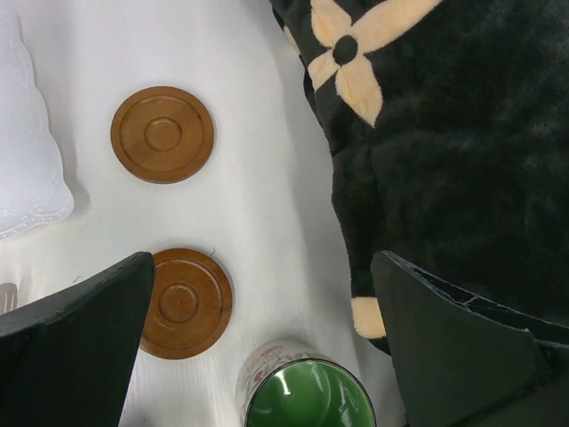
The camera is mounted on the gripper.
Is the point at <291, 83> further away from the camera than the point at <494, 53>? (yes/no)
yes
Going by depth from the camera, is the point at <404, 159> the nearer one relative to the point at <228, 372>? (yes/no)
yes
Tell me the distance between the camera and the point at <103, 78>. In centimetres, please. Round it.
42cm
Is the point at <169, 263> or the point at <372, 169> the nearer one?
the point at <372, 169>
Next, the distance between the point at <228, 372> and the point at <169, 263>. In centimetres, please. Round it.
12cm
